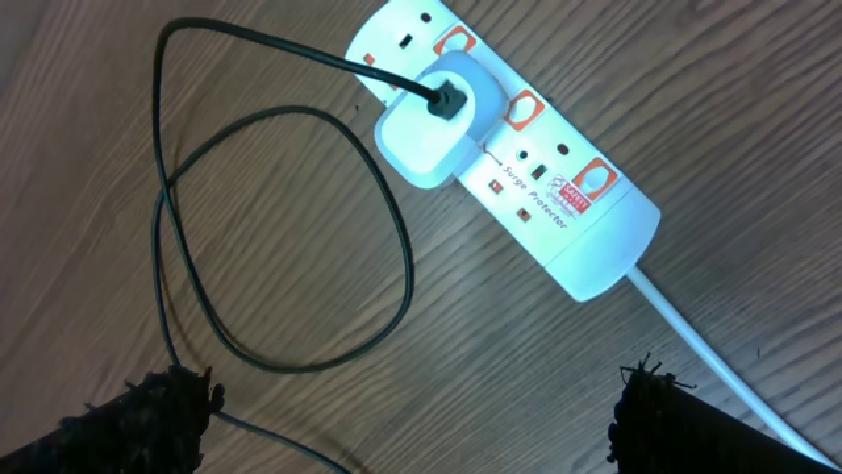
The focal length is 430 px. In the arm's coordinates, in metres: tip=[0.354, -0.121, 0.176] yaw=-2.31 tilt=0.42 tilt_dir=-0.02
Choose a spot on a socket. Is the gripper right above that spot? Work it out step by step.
Socket: pixel (569, 223)
Going straight down, the gripper lands at: (500, 257)
Offset right in the image ≈ 0.039 m
Offset up in the image ≈ 0.026 m
Image right, in the arm's axes = (cos(yaw), sin(yaw)) = (cos(-2.31), sin(-2.31)) = (-0.674, -0.739)
Image up, in the arm's axes = (-sin(yaw), cos(yaw)) = (0.739, -0.674)
Move = offset right * image right + offset up * image up = 0.039 * (-0.674, -0.739) + 0.026 * (0.739, -0.674) = (-0.007, -0.046) m
Target = tip + move = (0.354, -0.121) + (-0.007, -0.046) = (0.347, -0.167) m
Length of the move = sqrt((-0.007)^2 + (-0.046)^2) = 0.047 m
Lined up (within 0.02 m)? 0.047 >= 0.02, so no
